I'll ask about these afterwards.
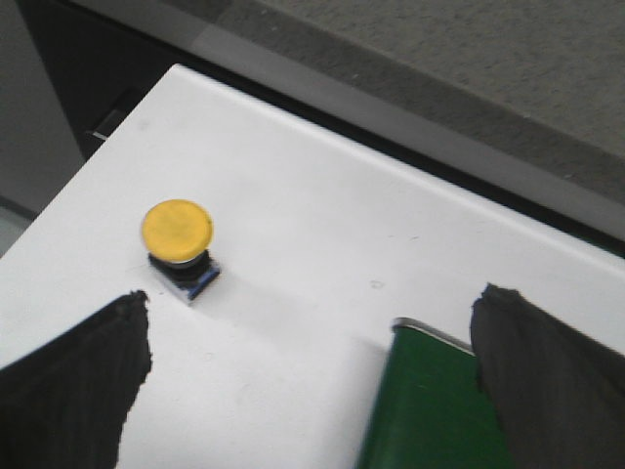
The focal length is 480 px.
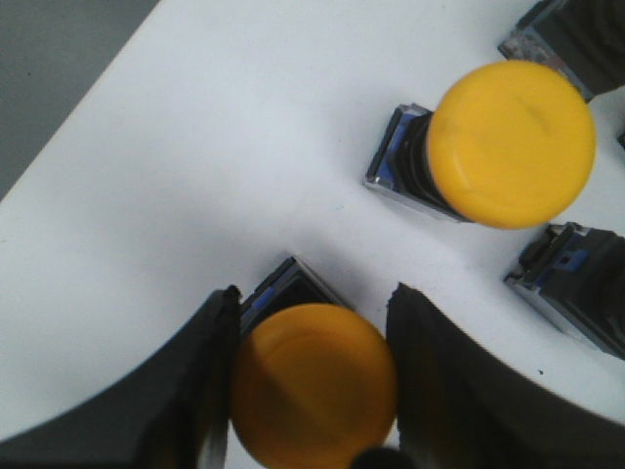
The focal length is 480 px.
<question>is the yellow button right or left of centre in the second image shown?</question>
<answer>right</answer>
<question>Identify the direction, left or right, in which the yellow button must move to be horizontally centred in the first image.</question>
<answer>right</answer>
